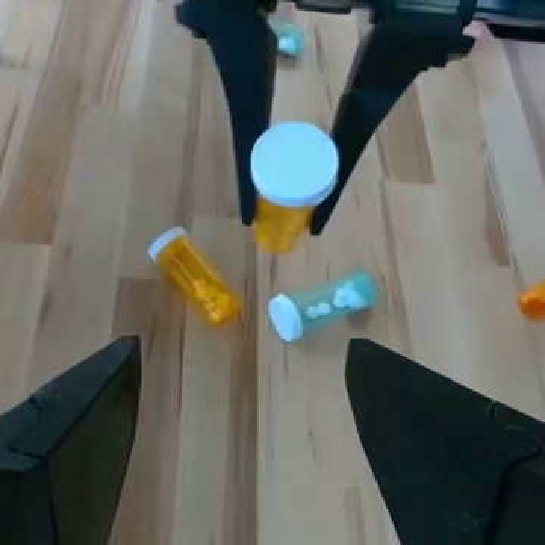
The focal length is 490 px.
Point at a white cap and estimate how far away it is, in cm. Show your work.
Pixel: (294, 161)
Edges: (252, 164), (338, 164)
Size in the image = 338 - 252 = 86 px
Actual size ≈ 2.6 cm
Depth = focal length × actual size / size in the image = 490 × 2.6 / 86 = 14.8 cm
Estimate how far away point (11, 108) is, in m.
0.359
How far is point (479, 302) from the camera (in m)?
0.325
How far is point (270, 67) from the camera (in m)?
0.164
